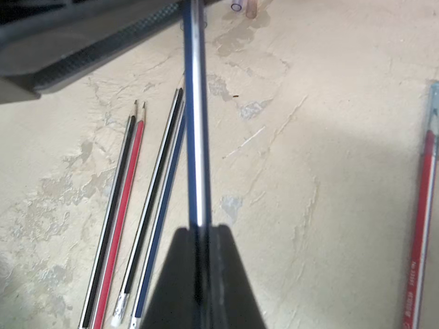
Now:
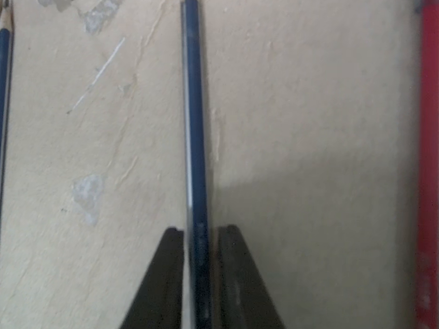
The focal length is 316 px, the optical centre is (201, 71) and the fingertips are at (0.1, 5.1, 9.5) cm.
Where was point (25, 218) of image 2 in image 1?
[185, 211]
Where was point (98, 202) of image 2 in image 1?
[237, 211]
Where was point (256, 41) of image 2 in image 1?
[341, 148]
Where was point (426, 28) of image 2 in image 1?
[425, 164]
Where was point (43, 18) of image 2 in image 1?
[212, 101]
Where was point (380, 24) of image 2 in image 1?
[404, 157]
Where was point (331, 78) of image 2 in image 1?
[378, 176]
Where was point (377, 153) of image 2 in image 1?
[397, 216]
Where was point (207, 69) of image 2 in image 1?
[312, 155]
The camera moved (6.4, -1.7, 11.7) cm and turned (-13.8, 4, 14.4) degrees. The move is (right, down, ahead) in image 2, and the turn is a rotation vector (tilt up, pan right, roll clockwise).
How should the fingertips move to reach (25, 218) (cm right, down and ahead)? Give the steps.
Match in image 1: (185, 211)
Lens distortion: small
Without the rotation = (185, 211) rotated by (13.8, -4, -14.4) degrees = (189, 130)
Parallax in x = 189 - 25 = 164 px
Pixels from centre = 189 - 201 = -12 px
Depth = (focal length · move right - pixels from centre · move ahead) / parallax = (316 · 6.4 - (-12) · 11.7) / 164 = (2022.4 - (-140.4)) / 164 = 2162.8 / 164 = 13.2 cm
Right of the camera ≈ -7.4 cm
Down from the camera ≈ 5.7 cm
From the fingertips = (right, down, depth) - fingertips = (-7.4, 5.7, 13.2) - (0.1, 5.1, 9.5) = (-7.5, 0.6, 3.7) cm
Is that point where the fingertips would close? no
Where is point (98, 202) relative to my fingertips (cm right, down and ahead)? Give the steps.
Match in image 1: (237, 211)
Lens distortion: small
Without the rotation = (237, 211) rotated by (13.8, -4, -14.4) degrees = (235, 118)
Parallax in x = 235 - 98 = 137 px
Pixels from centre = 235 - 201 = 34 px
Depth = (focal length · move right - pixels from centre · move ahead) / parallax = (316 · 6.4 - 34 · 11.7) / 137 = (2022.4 - 397.8) / 137 = 1624.6 / 137 = 11.9 cm
Right of the camera ≈ -3.8 cm
Down from the camera ≈ 4.5 cm
From the fingertips = (right, down, depth) - fingertips = (-3.8, 4.5, 11.9) - (0.1, 5.1, 9.5) = (-3.9, -0.6, 2.4) cm
Is that point where the fingertips would close? no
